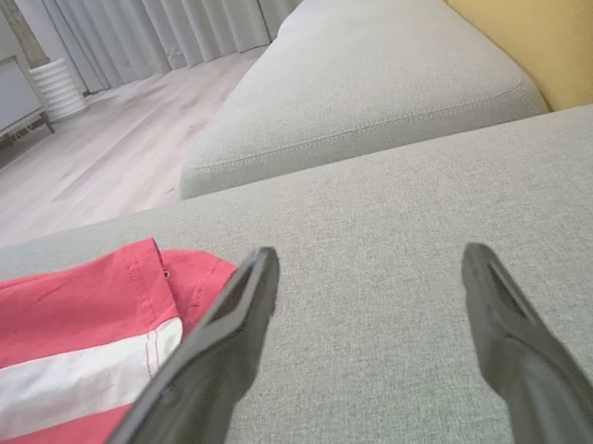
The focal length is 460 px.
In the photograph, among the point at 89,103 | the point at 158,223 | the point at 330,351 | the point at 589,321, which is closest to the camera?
the point at 589,321

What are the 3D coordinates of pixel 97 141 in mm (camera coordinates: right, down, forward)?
(-1030, -420, 2560)

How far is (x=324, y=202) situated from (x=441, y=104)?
32.5 cm

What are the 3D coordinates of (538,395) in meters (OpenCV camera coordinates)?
(0.039, 0.028, 0.069)

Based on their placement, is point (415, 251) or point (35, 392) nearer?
point (35, 392)

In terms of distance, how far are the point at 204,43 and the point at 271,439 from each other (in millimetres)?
4015

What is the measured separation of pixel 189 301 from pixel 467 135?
1.008 ft

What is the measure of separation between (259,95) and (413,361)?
685mm

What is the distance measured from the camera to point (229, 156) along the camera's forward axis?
694 millimetres

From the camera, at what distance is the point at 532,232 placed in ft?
0.855

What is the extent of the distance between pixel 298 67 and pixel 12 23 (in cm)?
311.3

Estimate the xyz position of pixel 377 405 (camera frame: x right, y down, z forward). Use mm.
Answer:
(36, 83, 202)

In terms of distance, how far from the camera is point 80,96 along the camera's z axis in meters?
3.496

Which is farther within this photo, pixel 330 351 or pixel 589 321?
pixel 330 351

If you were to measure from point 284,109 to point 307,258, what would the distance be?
1.495 feet

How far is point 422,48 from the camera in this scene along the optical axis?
0.788m

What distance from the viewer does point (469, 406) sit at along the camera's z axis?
186mm

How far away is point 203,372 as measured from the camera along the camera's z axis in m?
0.079

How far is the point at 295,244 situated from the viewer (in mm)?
331

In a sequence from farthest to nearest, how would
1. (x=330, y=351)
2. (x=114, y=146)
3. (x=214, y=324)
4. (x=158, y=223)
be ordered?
(x=114, y=146) > (x=158, y=223) > (x=330, y=351) > (x=214, y=324)

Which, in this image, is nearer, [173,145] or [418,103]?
[418,103]

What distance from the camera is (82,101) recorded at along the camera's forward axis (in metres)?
3.492

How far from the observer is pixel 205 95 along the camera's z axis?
2.777 meters
